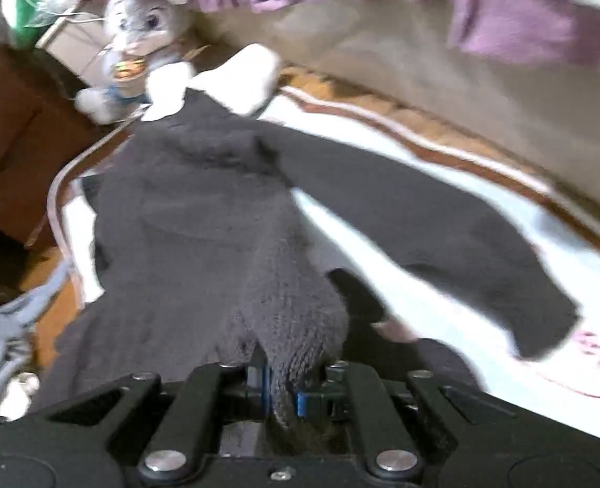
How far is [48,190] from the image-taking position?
0.824m

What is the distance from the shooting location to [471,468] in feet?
0.168

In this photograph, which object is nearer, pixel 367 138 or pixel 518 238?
pixel 518 238

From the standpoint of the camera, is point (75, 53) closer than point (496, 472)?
No

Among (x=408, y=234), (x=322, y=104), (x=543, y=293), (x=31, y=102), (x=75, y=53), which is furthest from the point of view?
(x=75, y=53)

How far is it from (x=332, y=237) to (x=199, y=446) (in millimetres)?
347

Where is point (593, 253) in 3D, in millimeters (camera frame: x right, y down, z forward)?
(252, 3, 269)

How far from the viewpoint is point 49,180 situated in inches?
32.20

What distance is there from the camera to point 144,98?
0.838 meters

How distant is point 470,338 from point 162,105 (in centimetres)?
67.1

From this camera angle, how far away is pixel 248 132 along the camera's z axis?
0.490 metres

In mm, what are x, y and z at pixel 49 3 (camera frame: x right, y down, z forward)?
(-646, -656, 743)

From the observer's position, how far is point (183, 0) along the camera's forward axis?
661 mm

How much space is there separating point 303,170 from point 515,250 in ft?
0.817

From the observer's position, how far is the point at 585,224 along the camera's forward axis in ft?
0.935

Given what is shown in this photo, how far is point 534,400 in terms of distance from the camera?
23.8cm

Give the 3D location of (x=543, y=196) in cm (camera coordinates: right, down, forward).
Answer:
(23.0, -4.8, 31.9)

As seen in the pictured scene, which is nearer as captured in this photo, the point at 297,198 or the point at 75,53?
the point at 297,198

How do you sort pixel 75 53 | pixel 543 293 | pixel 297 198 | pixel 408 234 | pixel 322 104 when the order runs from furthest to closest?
pixel 75 53
pixel 322 104
pixel 297 198
pixel 408 234
pixel 543 293

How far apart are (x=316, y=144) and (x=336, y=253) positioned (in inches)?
5.66

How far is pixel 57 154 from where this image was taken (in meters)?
0.800

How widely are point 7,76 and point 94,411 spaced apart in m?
0.909

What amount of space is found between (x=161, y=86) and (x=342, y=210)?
23.26 inches
